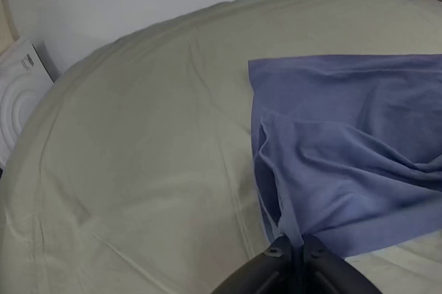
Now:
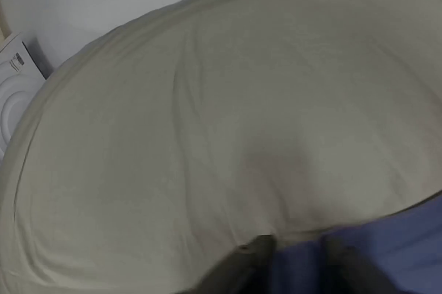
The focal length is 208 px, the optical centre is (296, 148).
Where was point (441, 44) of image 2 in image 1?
[369, 39]
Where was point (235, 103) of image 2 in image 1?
[228, 78]
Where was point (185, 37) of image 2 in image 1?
[191, 44]
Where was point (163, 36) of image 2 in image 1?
[173, 44]
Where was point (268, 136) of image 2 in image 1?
[246, 90]
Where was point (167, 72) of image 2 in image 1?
[182, 65]
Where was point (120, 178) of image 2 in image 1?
[156, 118]
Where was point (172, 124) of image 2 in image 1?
[190, 90]
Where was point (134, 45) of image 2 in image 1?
[148, 50]
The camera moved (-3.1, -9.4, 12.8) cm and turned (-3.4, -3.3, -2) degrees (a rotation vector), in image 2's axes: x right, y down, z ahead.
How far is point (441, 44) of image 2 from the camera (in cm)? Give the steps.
In image 1: (369, 39)
Lens distortion: too large to triangulate
Depth ≈ 23.9 cm
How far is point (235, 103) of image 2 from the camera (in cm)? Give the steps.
In image 1: (228, 78)
Lens distortion: too large to triangulate
Depth ≈ 17.9 cm
